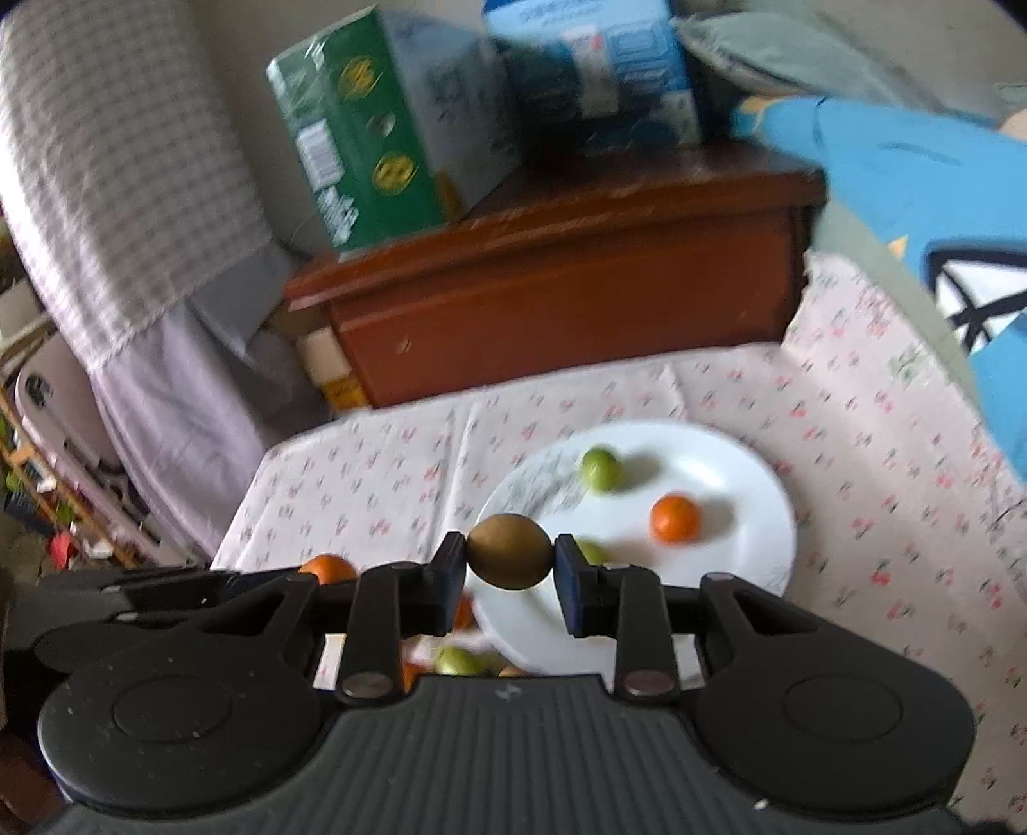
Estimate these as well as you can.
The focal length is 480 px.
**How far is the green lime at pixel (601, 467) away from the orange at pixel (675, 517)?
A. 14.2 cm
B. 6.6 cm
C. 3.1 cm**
B.

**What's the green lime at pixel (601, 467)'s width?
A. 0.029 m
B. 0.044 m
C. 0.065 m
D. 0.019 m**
A.

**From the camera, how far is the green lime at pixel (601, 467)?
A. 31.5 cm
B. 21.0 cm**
A.

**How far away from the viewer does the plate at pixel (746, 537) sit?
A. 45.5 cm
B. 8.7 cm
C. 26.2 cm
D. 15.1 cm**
C.

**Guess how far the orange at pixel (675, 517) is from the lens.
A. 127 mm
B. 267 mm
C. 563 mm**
B.

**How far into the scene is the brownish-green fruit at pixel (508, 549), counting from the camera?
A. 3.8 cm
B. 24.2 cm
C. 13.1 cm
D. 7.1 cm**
C.

